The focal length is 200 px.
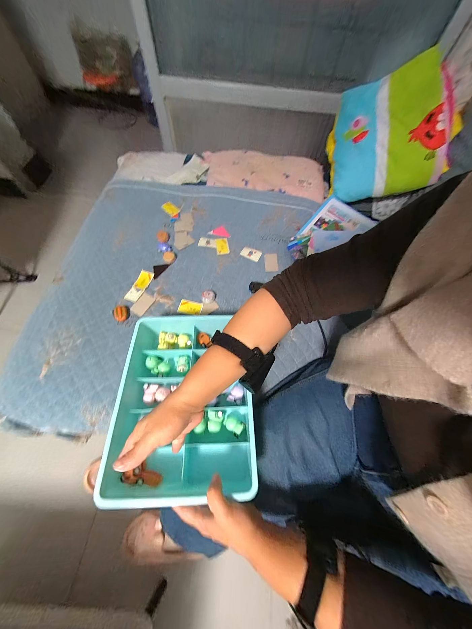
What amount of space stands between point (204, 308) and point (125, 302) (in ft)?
0.69

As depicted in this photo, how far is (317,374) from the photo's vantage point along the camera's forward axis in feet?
1.43

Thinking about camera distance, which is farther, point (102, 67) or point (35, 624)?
point (102, 67)

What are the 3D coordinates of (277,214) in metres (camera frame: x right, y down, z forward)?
(0.140, -0.336, 0.680)

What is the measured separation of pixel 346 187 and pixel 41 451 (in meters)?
1.49

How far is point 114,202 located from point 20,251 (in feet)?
4.37

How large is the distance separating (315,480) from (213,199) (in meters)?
0.79

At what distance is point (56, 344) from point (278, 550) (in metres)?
0.57

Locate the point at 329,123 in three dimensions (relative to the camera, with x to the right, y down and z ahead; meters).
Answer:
(0.427, -0.871, 0.924)

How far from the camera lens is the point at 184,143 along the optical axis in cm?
106.1

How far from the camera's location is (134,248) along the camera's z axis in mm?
602

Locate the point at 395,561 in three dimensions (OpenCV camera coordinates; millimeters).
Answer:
(242, 375, 306)

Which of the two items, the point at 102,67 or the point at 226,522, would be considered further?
the point at 102,67

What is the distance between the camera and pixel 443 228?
6.40 inches

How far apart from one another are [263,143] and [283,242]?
2.644 ft

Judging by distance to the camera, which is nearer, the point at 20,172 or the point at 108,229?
the point at 108,229

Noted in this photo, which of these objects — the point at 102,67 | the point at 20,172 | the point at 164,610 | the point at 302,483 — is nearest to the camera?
the point at 302,483

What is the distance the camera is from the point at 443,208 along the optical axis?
0.16m

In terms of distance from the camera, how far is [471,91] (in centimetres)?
66.5

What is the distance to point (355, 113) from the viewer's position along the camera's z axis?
0.60 m

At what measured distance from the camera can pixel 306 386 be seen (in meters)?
0.42

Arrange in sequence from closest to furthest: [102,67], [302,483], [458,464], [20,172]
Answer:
1. [458,464]
2. [302,483]
3. [20,172]
4. [102,67]

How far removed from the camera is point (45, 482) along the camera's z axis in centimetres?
74.3
